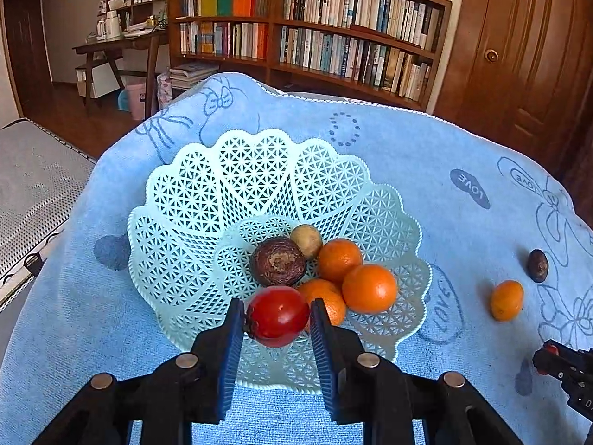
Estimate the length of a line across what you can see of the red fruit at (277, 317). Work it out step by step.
Actual size ≈ 2.6 cm
Endpoints: (277, 285), (277, 347)
Size in pixels = 347 - 285 = 62 px
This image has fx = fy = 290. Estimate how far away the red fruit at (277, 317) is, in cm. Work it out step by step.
Distance from the camera = focal length × actual size / size in pixels = 290 × 2.6 / 62 = 12.2 cm
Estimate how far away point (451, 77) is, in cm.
104.7
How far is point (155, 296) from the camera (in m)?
0.155
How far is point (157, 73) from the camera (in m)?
1.765
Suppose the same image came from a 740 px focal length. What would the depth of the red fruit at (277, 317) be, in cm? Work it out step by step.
Distance from the camera = focal length × actual size / size in pixels = 740 × 2.6 / 62 = 31.0 cm
